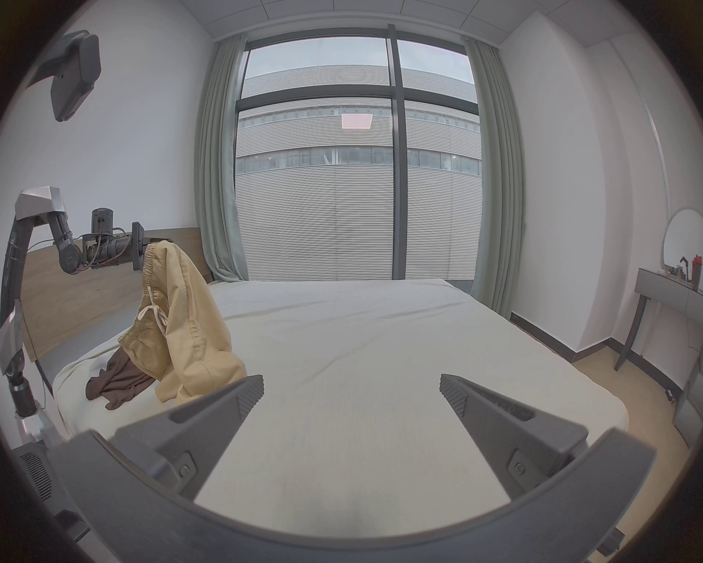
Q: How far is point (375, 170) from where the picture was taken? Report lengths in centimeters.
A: 138.6 centimeters
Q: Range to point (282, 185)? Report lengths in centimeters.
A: 136.9 centimeters
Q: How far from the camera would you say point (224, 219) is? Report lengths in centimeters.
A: 127.7 centimeters
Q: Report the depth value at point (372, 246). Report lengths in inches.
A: 61.0 inches
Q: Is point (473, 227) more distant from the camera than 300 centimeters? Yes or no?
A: no
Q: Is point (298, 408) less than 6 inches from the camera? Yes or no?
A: no
